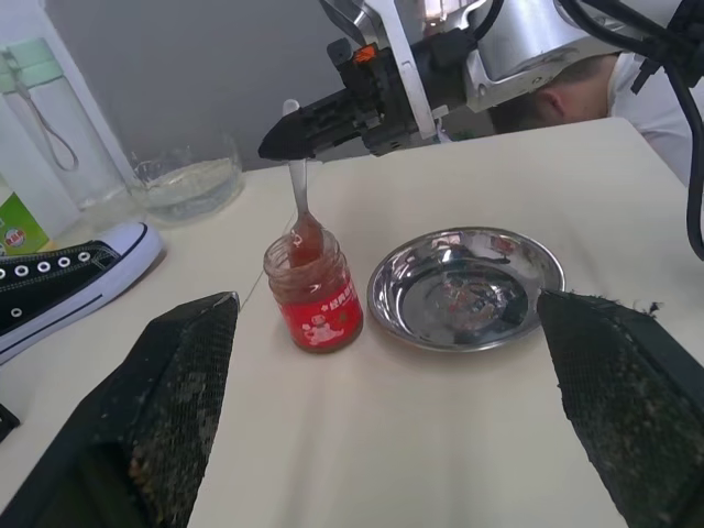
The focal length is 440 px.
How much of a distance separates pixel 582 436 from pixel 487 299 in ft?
0.813

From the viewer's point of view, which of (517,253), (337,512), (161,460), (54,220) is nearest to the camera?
(161,460)

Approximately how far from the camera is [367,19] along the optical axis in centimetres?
23.5

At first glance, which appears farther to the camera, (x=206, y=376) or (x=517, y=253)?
(x=517, y=253)

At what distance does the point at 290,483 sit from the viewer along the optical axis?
9.73 inches

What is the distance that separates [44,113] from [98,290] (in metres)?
0.257

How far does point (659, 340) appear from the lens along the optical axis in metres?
0.067

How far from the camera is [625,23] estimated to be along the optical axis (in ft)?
0.696

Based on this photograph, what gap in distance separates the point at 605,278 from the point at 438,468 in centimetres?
18.9

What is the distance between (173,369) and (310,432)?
8.80 inches

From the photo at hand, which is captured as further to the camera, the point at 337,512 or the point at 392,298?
the point at 392,298

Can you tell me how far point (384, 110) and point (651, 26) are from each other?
5.36 inches

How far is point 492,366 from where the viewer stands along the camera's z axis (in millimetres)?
278

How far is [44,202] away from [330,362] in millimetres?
467

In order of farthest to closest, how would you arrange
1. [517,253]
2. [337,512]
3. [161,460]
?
[517,253], [337,512], [161,460]

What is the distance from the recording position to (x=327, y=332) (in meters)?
0.309

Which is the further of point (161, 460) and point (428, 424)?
point (428, 424)

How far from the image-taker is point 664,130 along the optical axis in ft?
2.167

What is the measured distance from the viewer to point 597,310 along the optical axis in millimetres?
77

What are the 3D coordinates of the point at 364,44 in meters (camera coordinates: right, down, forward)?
(0.007, -0.127, 0.244)

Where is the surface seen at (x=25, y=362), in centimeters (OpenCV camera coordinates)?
(-30.9, 8.9, 40.7)

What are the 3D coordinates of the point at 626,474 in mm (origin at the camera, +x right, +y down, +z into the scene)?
(43, 33, 68)

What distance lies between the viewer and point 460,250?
0.357m
